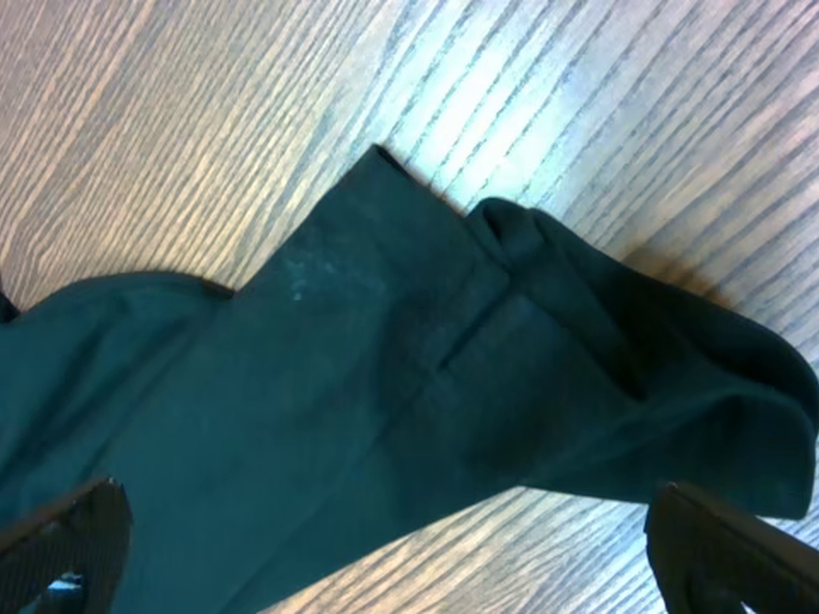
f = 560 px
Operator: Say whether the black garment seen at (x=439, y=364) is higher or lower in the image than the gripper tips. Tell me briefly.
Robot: The black garment seen at (x=439, y=364) is higher in the image.
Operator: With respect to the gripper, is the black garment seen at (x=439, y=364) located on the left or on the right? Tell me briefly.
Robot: right
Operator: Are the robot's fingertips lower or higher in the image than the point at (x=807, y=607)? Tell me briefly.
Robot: The robot's fingertips are higher in the image.
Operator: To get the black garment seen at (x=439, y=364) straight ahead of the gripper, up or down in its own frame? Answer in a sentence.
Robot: Go down.
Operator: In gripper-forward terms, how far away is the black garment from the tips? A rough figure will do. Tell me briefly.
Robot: 12 cm more.
